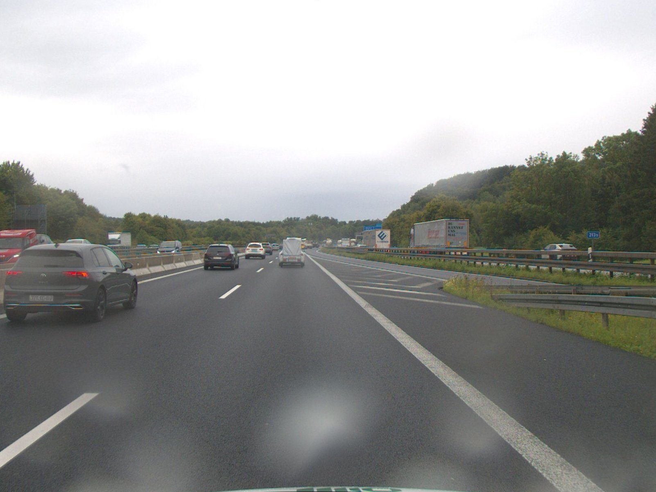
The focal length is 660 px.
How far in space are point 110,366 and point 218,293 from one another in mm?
11877

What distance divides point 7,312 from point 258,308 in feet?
19.5

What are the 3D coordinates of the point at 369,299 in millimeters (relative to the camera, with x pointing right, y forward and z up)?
(1159, 18766, -1440)

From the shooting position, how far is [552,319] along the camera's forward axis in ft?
45.7

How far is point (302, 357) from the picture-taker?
902cm

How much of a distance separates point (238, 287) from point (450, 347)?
14302mm

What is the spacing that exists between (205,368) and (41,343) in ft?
12.4

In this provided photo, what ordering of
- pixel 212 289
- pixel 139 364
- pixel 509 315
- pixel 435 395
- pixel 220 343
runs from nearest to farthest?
pixel 435 395
pixel 139 364
pixel 220 343
pixel 509 315
pixel 212 289

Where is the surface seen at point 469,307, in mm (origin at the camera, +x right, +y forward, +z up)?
(3515, 16507, -1460)

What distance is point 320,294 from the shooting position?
19941 mm

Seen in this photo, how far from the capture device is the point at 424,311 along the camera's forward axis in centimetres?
1541

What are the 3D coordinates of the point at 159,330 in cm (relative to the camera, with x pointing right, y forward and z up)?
(-295, 1153, -140)

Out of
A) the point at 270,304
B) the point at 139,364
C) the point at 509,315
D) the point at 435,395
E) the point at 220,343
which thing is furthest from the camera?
the point at 270,304

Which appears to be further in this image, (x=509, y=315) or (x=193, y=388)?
(x=509, y=315)

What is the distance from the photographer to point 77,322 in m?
11.6

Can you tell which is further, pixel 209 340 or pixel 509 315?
pixel 509 315

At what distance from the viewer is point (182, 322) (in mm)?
12608

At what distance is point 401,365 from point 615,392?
101 inches

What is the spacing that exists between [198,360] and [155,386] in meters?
1.72

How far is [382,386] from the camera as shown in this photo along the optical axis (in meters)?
7.19

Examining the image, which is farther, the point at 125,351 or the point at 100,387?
the point at 125,351

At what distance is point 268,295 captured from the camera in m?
19.5

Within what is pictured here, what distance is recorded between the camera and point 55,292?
11164 millimetres
